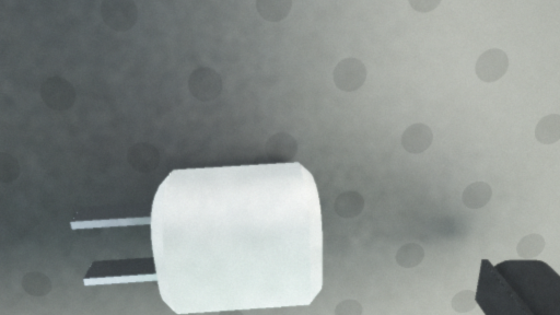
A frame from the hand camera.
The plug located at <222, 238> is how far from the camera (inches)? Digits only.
3.0
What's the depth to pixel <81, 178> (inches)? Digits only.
3.8
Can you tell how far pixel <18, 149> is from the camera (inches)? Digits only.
3.7
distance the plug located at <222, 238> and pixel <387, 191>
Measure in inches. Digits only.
1.7
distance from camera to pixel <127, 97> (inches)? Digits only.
3.6
